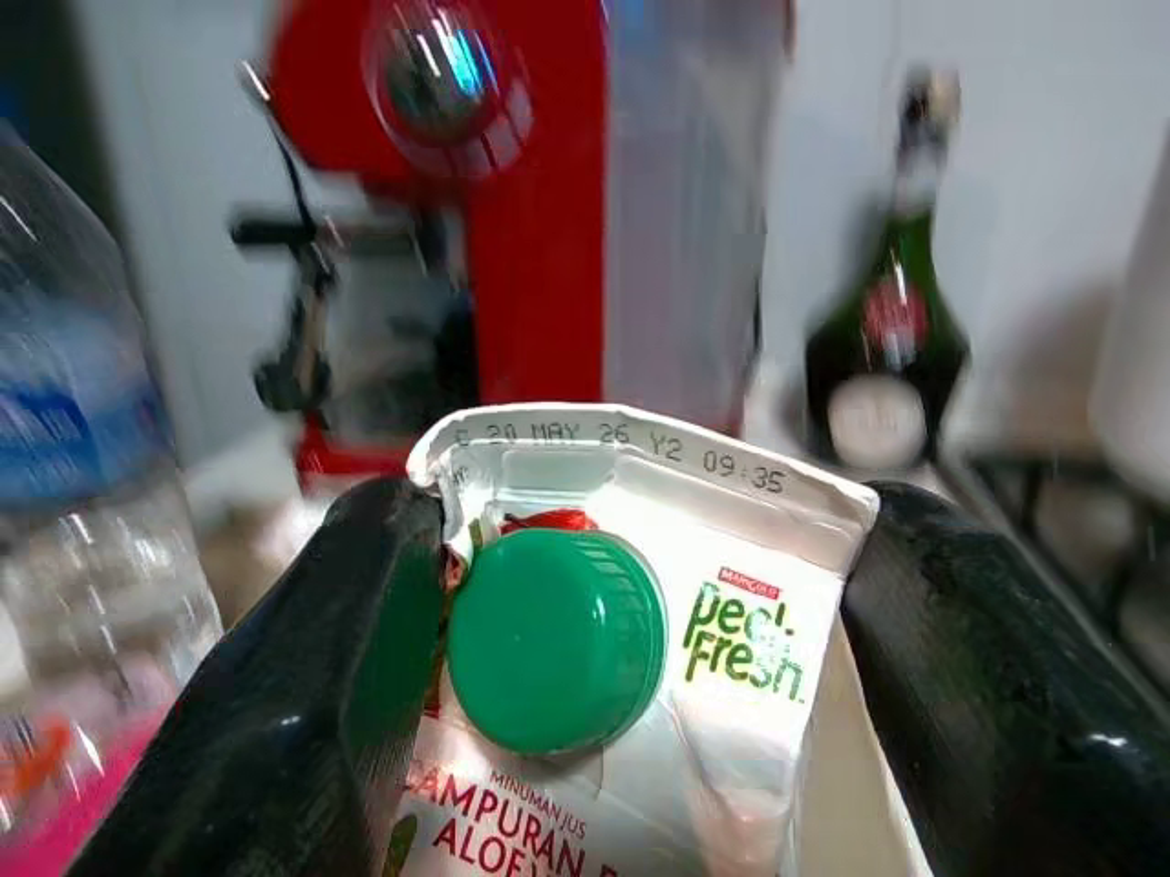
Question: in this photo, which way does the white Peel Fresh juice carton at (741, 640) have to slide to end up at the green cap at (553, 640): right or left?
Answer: Left.

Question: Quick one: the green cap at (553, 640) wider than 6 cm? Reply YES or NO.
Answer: NO.

